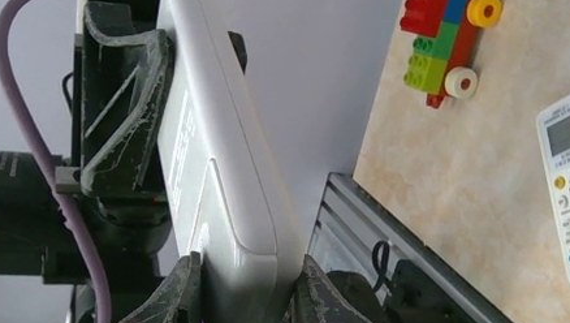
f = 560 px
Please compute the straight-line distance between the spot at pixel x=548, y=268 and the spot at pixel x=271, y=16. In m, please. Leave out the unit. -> 0.41
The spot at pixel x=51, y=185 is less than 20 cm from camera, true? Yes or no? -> No.
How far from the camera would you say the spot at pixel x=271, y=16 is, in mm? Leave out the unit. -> 670
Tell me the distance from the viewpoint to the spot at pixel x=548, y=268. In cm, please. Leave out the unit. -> 42
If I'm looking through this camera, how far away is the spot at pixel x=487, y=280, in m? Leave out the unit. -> 0.48
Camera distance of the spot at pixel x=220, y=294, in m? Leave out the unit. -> 0.13
